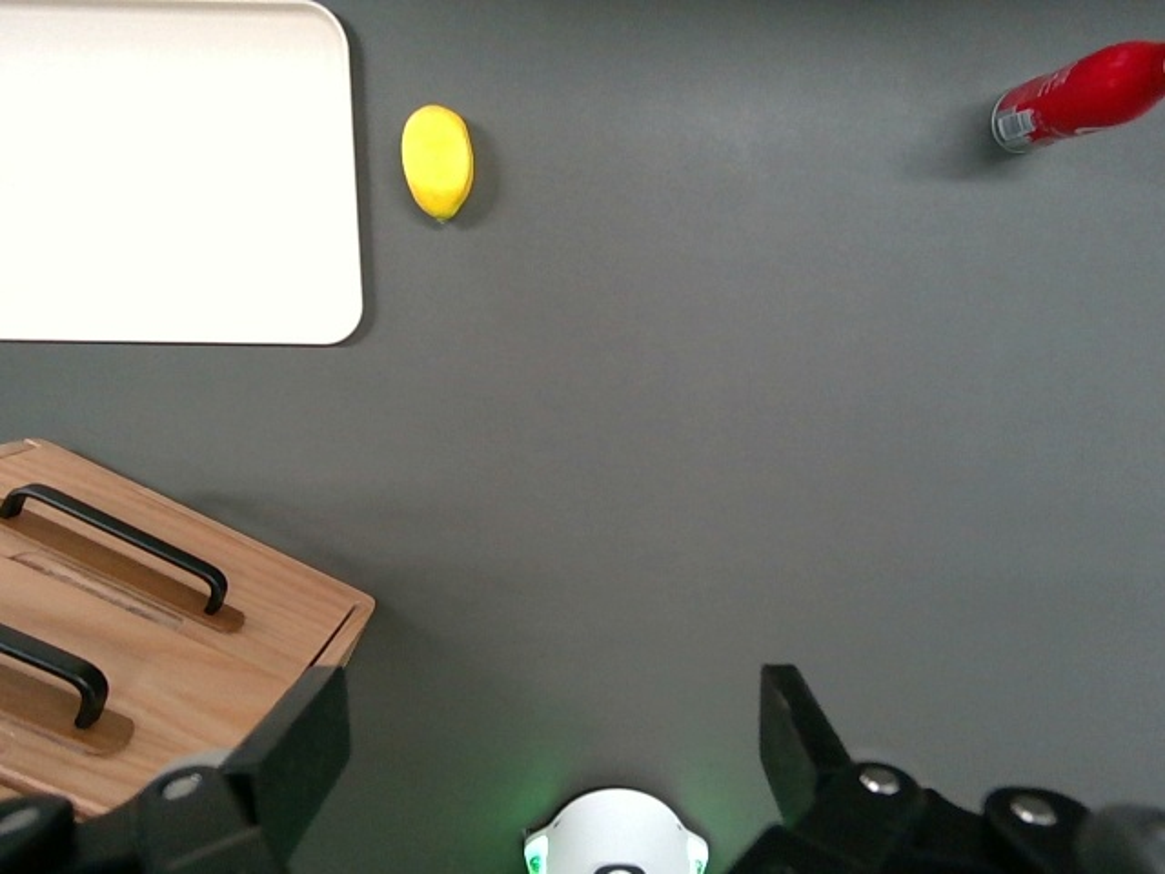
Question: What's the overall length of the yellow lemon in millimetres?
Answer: 83

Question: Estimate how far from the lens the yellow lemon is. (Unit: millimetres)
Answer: 539

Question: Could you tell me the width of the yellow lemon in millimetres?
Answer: 53

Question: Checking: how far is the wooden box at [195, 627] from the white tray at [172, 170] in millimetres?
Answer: 371

